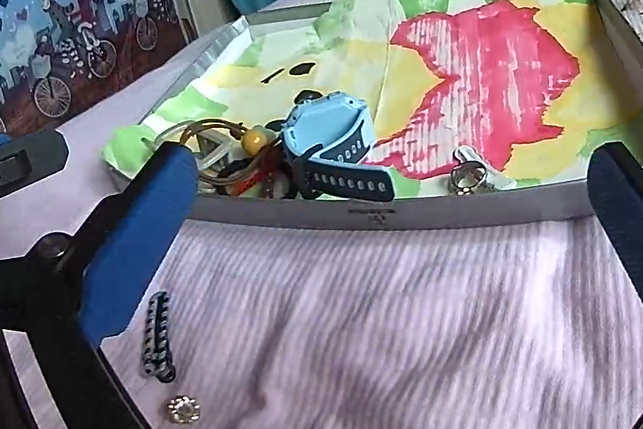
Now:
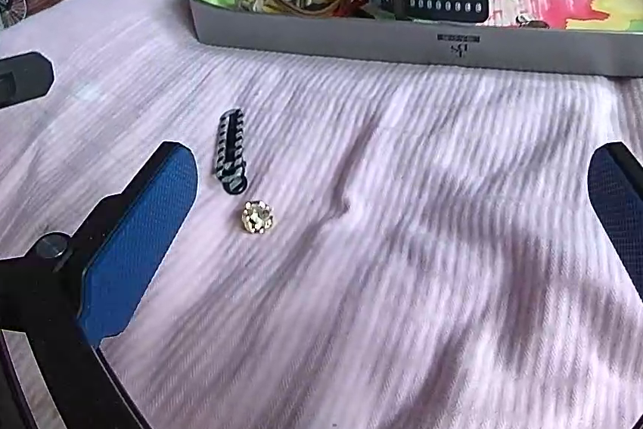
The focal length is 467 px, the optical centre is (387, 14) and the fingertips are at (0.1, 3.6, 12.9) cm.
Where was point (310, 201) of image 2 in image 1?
[232, 394]
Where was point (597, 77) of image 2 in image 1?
[542, 225]
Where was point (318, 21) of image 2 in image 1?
[228, 200]
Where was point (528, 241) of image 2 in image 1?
out of view
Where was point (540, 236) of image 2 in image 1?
out of view
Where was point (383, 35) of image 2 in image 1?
[294, 211]
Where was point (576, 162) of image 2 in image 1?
[496, 363]
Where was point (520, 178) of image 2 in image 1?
[433, 383]
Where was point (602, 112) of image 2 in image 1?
[538, 283]
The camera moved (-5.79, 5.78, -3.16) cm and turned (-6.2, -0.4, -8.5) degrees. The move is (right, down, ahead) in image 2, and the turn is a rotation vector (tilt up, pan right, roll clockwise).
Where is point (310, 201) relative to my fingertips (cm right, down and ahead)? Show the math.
Match in image 1: (232, 394)
Lens distortion: too large to triangulate
Depth ≈ 19.6 cm
Right of the camera ≈ -3.4 cm
Down from the camera ≈ 8.5 cm
From the fingertips = (right, down, depth) - fingertips = (-3.4, 8.5, 19.6) - (0.1, 3.6, 12.9) = (-3.5, 4.9, 6.7) cm
Is that point where the fingertips would close? no
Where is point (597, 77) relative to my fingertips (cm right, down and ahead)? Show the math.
Match in image 1: (542, 225)
Lens distortion: too large to triangulate
Depth ≈ 24.8 cm
Right of the camera ≈ 12.1 cm
Down from the camera ≈ 3.7 cm
From the fingertips = (right, down, depth) - fingertips = (12.1, 3.7, 24.8) - (0.1, 3.6, 12.9) = (12.0, 0.1, 11.9) cm
Is that point where the fingertips would close? no
